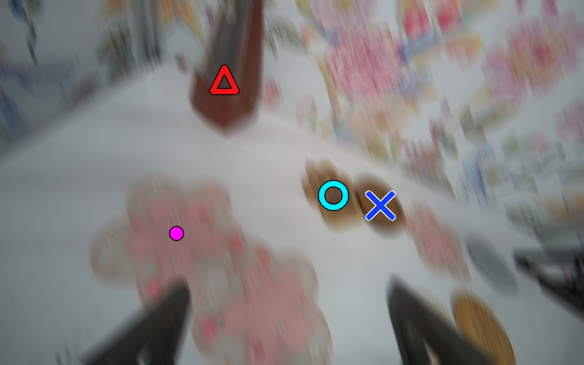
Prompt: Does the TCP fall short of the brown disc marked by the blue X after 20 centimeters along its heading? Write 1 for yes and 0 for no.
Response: 1

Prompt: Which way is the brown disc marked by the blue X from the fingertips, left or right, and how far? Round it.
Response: right 19 centimeters

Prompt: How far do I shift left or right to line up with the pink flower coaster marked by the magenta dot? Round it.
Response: left 13 centimeters

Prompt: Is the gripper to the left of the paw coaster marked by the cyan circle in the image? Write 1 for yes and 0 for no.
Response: 1

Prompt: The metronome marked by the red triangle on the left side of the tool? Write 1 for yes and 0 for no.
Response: 1

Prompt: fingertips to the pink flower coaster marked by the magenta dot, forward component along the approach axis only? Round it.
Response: 13 centimeters

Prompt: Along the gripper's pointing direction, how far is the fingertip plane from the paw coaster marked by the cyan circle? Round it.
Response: 26 centimeters

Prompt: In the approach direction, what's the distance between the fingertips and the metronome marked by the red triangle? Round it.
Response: 31 centimeters

